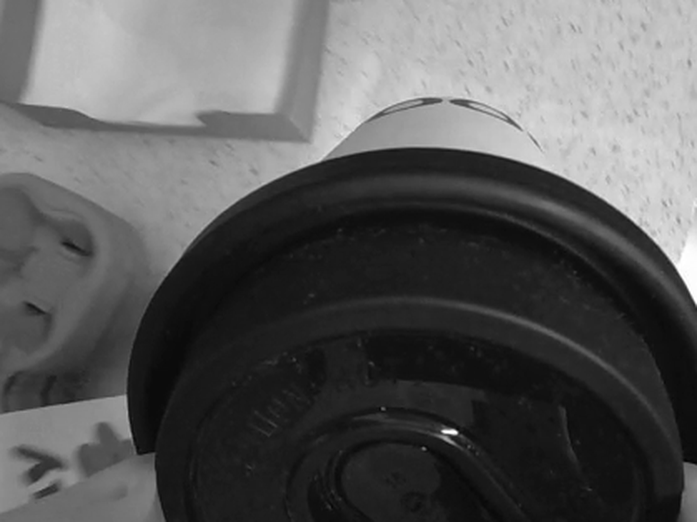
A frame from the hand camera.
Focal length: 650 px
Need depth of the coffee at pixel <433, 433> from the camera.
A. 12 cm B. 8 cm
B
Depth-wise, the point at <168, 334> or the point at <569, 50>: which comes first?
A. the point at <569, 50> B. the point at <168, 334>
B
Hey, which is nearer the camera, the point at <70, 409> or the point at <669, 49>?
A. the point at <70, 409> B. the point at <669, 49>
A
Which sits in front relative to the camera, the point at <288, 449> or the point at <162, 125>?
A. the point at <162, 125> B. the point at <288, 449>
B
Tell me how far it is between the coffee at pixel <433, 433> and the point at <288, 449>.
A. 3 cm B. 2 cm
B
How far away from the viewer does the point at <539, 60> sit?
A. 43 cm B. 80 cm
A
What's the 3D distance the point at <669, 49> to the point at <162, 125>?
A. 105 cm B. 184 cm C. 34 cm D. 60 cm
C
